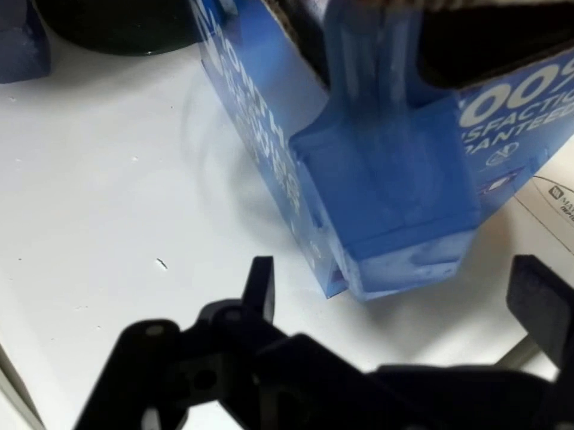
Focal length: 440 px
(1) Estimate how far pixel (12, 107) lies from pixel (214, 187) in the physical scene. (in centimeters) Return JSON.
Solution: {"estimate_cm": 22.2}
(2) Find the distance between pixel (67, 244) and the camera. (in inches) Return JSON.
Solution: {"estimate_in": 15.4}
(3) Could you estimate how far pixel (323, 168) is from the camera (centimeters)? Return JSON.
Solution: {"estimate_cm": 14.9}
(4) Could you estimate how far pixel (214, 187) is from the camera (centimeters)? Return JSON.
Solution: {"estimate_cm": 41.2}
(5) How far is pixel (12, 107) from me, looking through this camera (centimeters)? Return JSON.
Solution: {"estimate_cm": 45.0}
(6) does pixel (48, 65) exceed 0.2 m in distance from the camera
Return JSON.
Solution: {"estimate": true}
